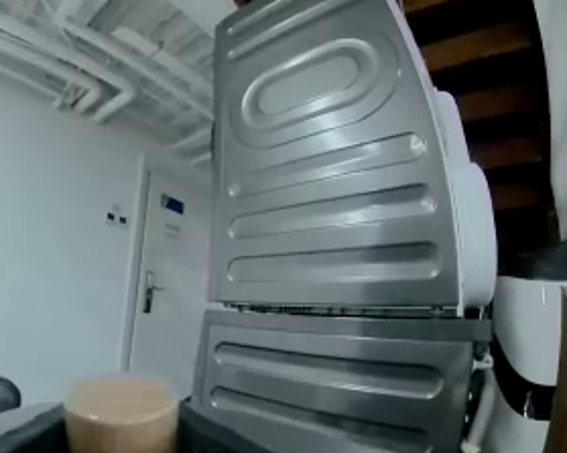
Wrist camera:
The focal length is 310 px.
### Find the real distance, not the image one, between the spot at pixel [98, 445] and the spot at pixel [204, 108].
Around 2.31 meters.

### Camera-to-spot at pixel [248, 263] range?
0.63 meters, roughly.

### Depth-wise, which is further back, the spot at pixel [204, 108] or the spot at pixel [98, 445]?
The more distant is the spot at pixel [204, 108].

